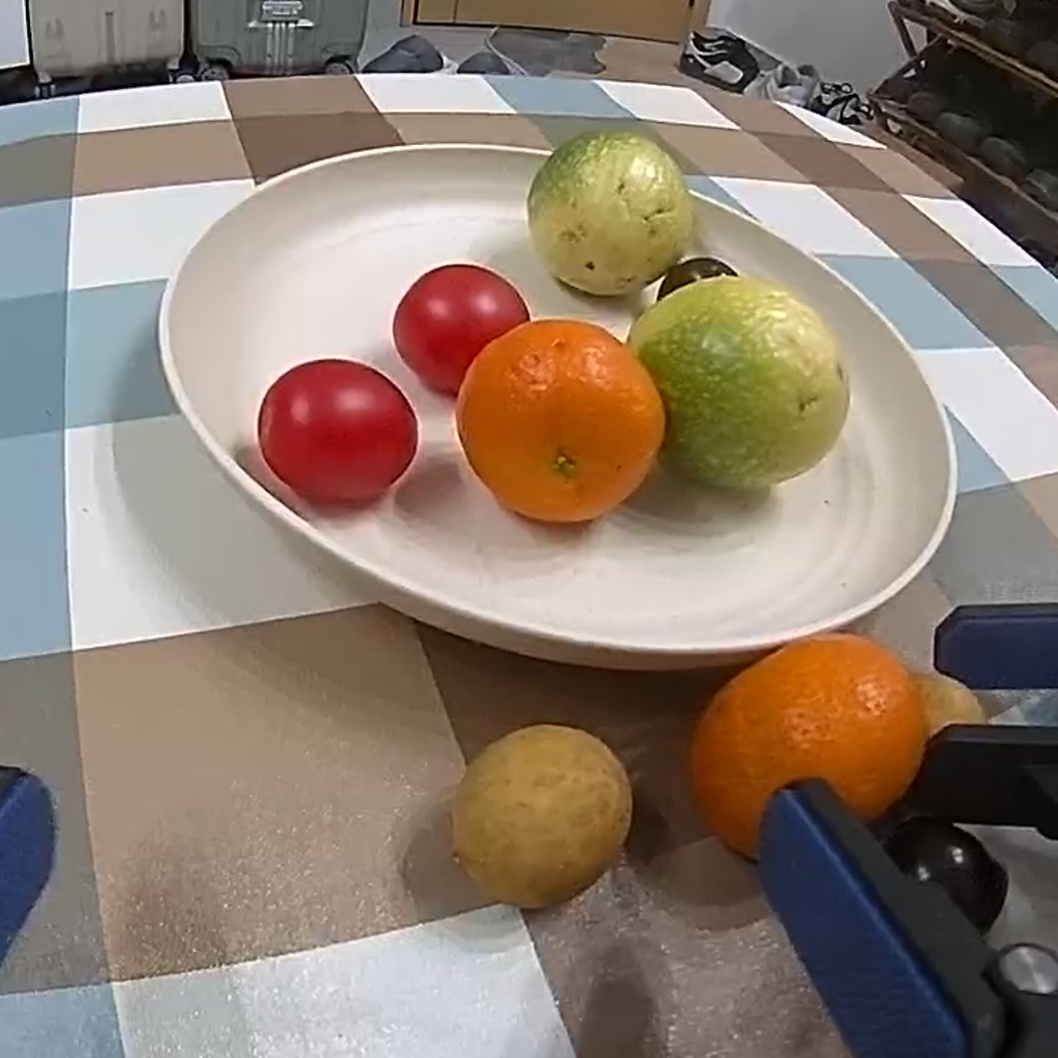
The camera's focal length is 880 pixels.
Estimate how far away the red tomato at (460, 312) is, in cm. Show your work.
Physical size ≈ 3.5 cm
Edge pixels: (409, 366), (495, 276)
Apparent size = √((495 − 409)² + (366 − 276)²) = 124 px
Distance from the camera = focal length × physical size / apparent size = 880 × 3.5 / 124 = 24.8 cm
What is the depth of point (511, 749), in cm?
15.2
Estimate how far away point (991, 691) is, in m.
0.200
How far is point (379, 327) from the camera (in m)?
0.267
